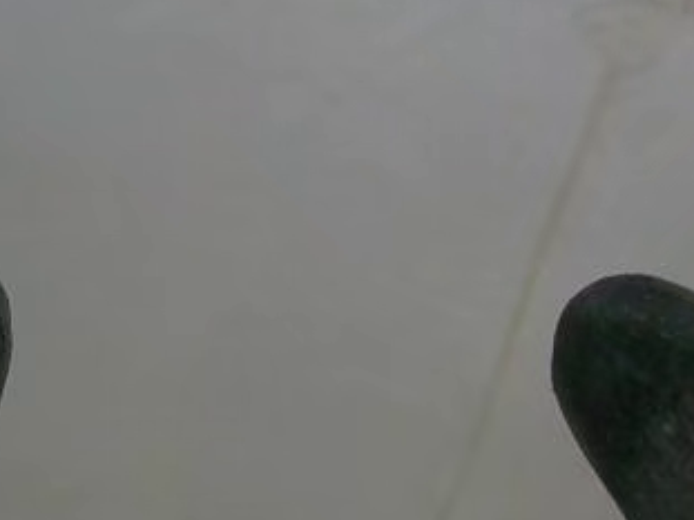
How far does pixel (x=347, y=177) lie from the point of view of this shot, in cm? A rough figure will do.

62 cm

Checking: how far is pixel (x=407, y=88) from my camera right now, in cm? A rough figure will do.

59 cm

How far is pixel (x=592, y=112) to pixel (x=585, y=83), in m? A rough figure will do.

0.02 m

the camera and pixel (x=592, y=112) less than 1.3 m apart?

yep

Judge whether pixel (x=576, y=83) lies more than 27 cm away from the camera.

yep

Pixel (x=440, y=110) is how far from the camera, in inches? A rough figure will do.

24 in

